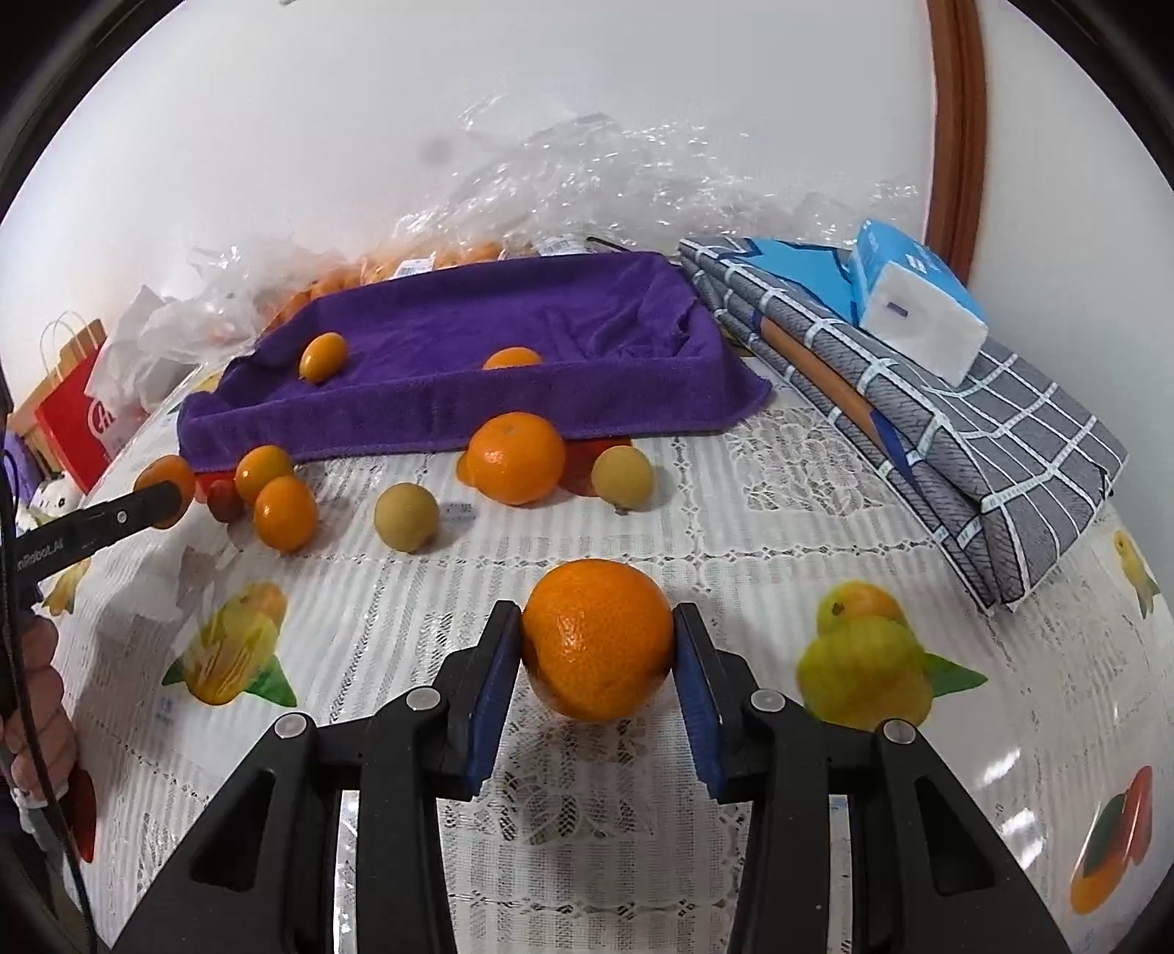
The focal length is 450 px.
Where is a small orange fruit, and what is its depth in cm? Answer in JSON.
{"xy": [596, 624], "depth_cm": 10.0}
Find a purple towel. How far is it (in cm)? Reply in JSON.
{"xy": [633, 369], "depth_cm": 19.6}
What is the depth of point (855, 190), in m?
0.388
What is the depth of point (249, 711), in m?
0.116
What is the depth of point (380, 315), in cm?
34.8
